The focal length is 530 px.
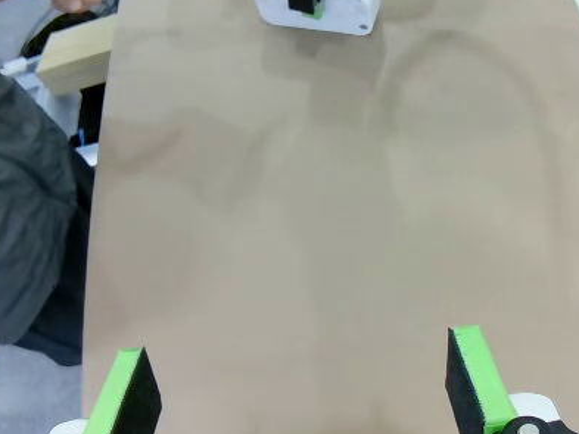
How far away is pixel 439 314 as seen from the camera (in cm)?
46.7

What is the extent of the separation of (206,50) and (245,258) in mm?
270

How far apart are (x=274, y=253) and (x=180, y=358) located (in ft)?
0.45

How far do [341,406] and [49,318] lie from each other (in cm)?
48.3

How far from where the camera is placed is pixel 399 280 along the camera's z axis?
0.48 meters

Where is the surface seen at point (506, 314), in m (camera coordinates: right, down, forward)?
(0.196, 0.089, 0.455)

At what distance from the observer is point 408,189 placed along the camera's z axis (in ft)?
1.69

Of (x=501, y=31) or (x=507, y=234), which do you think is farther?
(x=501, y=31)

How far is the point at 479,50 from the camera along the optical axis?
557 millimetres

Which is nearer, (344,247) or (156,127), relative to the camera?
(344,247)

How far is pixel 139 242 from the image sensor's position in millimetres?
548

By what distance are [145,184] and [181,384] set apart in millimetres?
220

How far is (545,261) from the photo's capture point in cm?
46.4

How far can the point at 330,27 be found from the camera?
59.2 centimetres

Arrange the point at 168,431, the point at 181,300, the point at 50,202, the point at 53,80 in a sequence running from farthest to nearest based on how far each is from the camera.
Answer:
the point at 53,80 > the point at 50,202 > the point at 181,300 > the point at 168,431

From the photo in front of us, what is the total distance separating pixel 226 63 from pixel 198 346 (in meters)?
0.33

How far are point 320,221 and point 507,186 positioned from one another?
189 mm

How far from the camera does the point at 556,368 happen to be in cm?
42.8

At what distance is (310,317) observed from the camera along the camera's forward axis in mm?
488

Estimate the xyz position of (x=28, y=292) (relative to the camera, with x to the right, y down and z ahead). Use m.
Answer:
(-0.322, 0.094, 0.606)

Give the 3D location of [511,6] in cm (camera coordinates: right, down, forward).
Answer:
(26.7, -25.2, 57.1)

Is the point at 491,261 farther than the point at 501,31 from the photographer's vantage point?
No

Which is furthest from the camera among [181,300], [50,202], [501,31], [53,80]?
[53,80]
